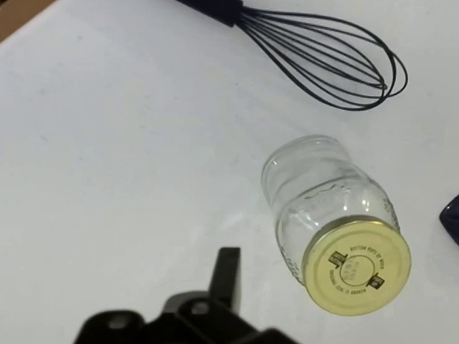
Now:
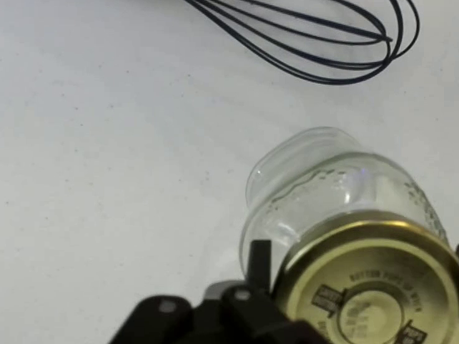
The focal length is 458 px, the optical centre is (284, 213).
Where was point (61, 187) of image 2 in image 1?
[125, 151]
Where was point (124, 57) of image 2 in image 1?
[190, 63]
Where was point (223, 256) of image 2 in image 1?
[235, 216]
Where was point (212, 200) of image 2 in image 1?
[238, 175]
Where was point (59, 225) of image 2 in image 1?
[118, 178]
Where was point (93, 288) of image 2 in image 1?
[137, 228]
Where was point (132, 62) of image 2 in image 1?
[195, 67]
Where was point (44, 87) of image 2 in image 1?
[125, 75]
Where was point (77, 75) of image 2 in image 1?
[152, 71]
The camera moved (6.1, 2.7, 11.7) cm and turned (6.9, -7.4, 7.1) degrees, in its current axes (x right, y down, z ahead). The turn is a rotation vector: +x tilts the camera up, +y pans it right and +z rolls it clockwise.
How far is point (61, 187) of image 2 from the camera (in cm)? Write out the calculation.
Match in image 1: (125, 151)
Lens distortion: small
Without the rotation = (125, 151) rotated by (-6.9, 7.4, -7.1) degrees = (187, 223)
Shift in x = 187 - 61 = 126 px
Pixels from centre = 187 - 284 = -97 px
Depth = (focal length * move right - pixels from centre * move ahead) / shift = (458 * 6.1 - (-97) * 11.7) / 126 = (2793.8 - (-1134.9)) / 126 = 3928.7 / 126 = 31.2 cm
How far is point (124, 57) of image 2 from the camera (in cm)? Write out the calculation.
Match in image 1: (190, 63)
Lens distortion: small
Without the rotation = (190, 63) rotated by (-6.9, 7.4, -7.1) degrees = (239, 133)
Shift in x = 239 - 124 = 115 px
Pixels from centre = 239 - 284 = -45 px
Depth = (focal length * move right - pixels from centre * move ahead) / shift = (458 * 6.1 - (-45) * 11.7) / 115 = (2793.8 - (-526.5)) / 115 = 3320.3 / 115 = 28.9 cm
